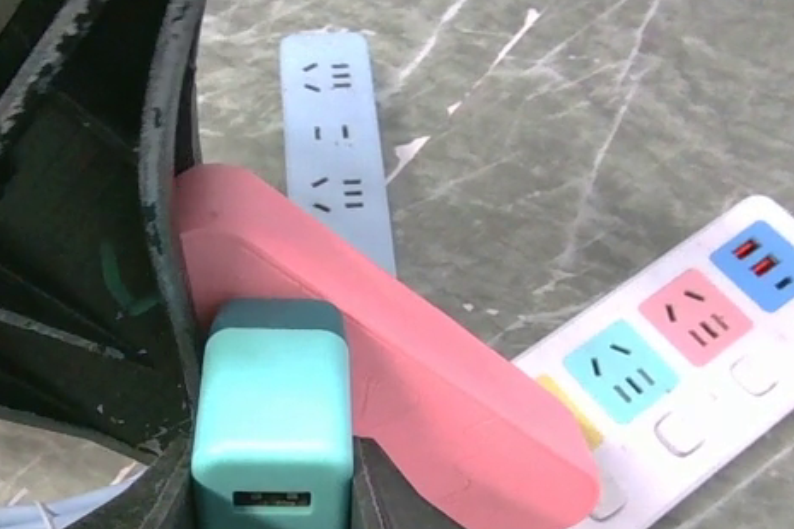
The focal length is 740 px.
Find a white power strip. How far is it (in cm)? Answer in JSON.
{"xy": [699, 354], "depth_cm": 29.1}
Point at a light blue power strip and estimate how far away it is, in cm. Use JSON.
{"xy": [326, 74], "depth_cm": 35.6}
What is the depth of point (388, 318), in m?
0.165
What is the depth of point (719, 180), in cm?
36.4
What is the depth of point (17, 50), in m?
0.106
